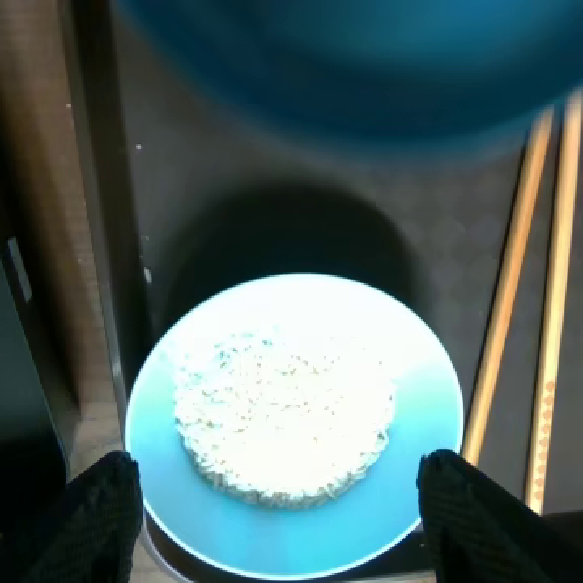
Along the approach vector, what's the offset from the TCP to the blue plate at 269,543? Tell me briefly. Estimated 7.7 cm.
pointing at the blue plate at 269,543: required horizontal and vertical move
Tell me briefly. 0.2 cm left and 11.4 cm down, then it's aligned.
